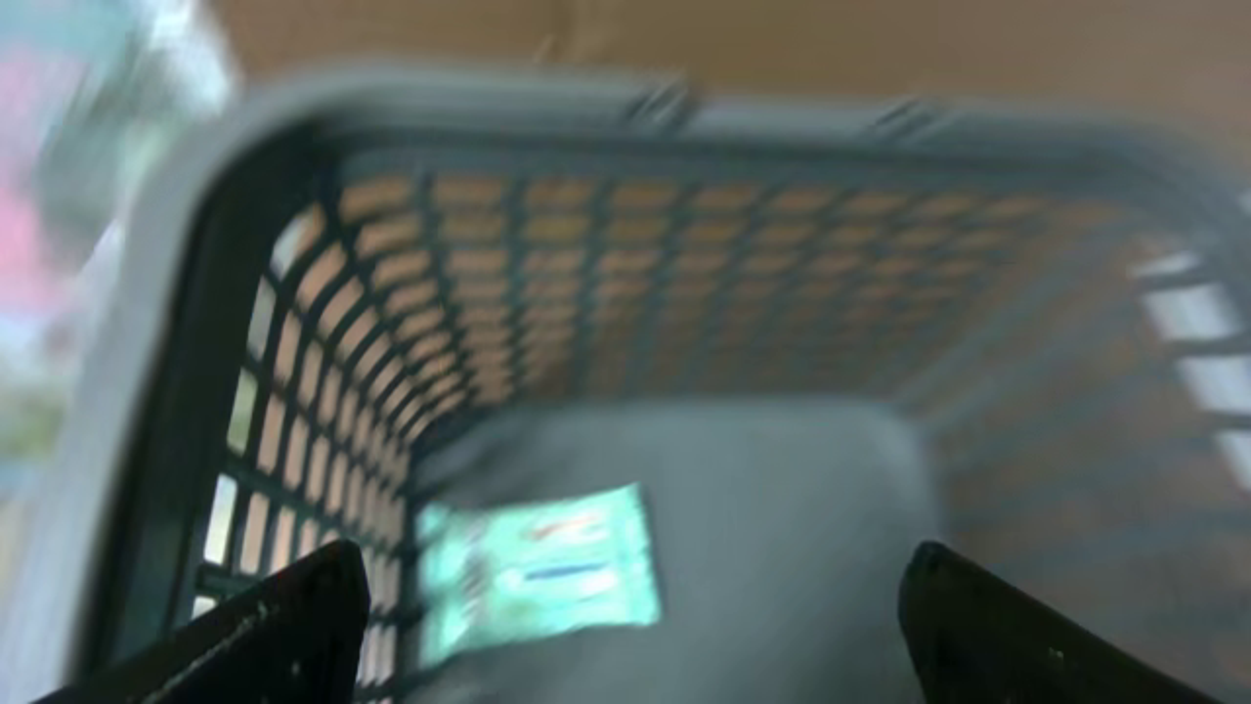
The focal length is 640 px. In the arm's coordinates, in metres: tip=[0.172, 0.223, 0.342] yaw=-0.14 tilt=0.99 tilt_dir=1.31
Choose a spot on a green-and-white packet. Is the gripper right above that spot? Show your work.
Green-and-white packet: at (538, 568)
Where the gripper would land: (519, 676)
Offset right in the picture ≈ 0.005 m
Offset up in the picture ≈ 0.059 m
Picture right, in the arm's axes = (cos(yaw), sin(yaw)) = (cos(-0.14), sin(-0.14)) = (0.990, -0.140)
Picture up, in the arm's axes = (-sin(yaw), cos(yaw)) = (0.140, 0.990)
Move = offset right × picture right + offset up × picture up = 0.005 × (0.990, -0.140) + 0.059 × (0.140, 0.990) = (0.013, 0.058) m
Target = tip + move = (0.172, 0.223) + (0.013, 0.058) = (0.185, 0.281) m
Length of the move = √(0.013² + 0.058²) = 0.059 m
Lined up (within 0.02 m)? 0.059 ≥ 0.02, so no
